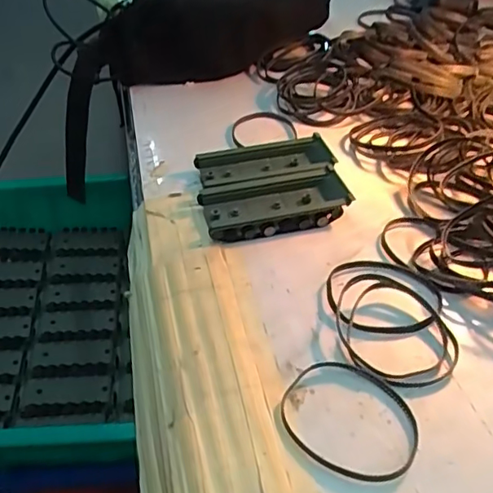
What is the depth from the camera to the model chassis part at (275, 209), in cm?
38.4
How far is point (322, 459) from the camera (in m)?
0.27
